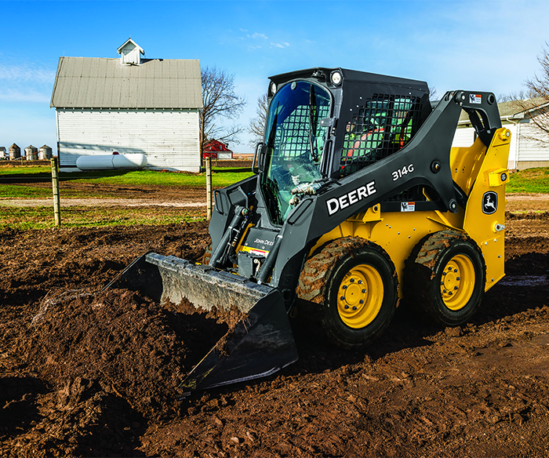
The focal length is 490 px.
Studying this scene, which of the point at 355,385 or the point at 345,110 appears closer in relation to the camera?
the point at 355,385

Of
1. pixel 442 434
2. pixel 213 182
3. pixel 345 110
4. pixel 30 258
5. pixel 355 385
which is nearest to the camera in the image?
pixel 442 434

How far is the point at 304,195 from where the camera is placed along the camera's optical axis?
4.60m

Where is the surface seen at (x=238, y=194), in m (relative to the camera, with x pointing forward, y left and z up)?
(5.60, 0.41, 0.39)

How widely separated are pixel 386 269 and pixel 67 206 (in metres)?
13.9

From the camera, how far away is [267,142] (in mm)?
5477

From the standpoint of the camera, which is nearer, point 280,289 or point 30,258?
point 280,289

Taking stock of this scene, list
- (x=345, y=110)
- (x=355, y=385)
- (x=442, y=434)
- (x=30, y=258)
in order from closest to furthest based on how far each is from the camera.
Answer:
(x=442, y=434)
(x=355, y=385)
(x=345, y=110)
(x=30, y=258)

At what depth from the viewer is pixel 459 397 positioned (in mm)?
3758

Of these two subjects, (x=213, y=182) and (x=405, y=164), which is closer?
(x=405, y=164)

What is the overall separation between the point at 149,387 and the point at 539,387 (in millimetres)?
3031

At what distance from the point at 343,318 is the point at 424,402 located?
1049mm

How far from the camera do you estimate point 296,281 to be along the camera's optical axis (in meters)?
4.45

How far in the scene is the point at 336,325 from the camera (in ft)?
14.0

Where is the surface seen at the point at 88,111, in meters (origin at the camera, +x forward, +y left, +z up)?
(34.19, 12.90, 8.12)

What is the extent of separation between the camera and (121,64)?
119 feet

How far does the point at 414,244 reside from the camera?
5.23 metres

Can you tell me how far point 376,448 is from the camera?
3.08 metres

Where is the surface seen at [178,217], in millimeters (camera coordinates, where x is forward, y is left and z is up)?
(13922, 2709, 321)

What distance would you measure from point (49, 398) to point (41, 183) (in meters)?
24.4

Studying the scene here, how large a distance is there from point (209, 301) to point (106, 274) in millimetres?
3205

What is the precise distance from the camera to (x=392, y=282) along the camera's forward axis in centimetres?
465

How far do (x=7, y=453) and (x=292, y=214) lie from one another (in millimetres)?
2705
